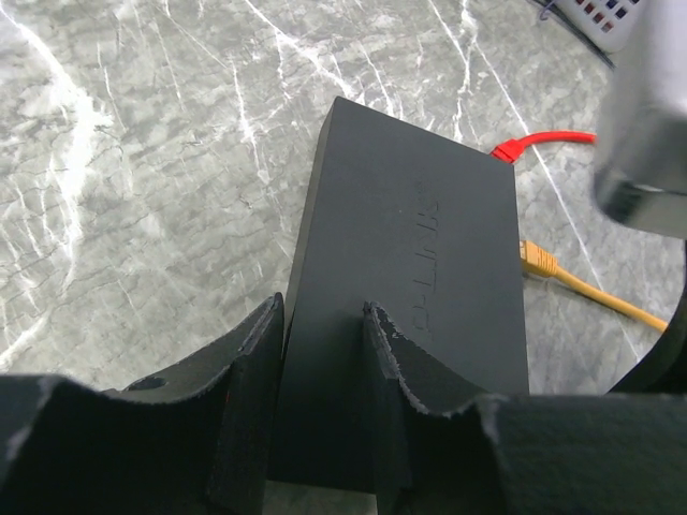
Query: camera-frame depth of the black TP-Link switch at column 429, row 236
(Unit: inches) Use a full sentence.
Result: Measured from the camera, the black TP-Link switch at column 429, row 236 is 6.9 inches away.
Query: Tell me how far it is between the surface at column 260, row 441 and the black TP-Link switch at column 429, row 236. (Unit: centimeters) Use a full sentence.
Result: The straight-line distance between the surface at column 260, row 441 and the black TP-Link switch at column 429, row 236 is 10.5 centimeters.
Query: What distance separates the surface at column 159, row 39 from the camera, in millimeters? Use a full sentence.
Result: From where the picture was taken, the surface at column 159, row 39 is about 203 millimeters away.
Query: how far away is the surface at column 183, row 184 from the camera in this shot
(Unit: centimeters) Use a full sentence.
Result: Seen from the camera, the surface at column 183, row 184 lies at a depth of 17.7 centimeters.
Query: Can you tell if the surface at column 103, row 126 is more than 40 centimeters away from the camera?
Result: no
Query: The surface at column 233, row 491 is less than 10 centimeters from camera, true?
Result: yes
